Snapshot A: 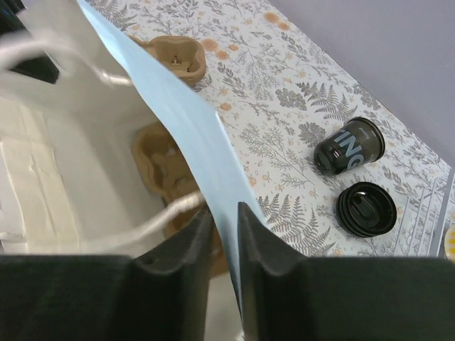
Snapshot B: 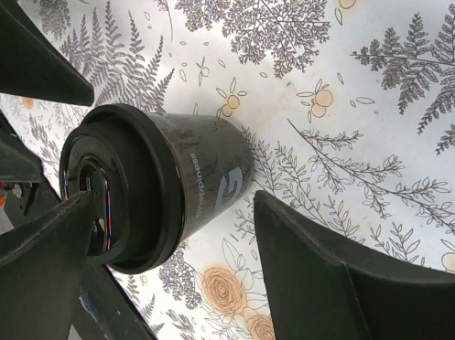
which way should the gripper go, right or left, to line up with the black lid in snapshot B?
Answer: left
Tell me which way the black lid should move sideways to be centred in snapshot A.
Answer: left
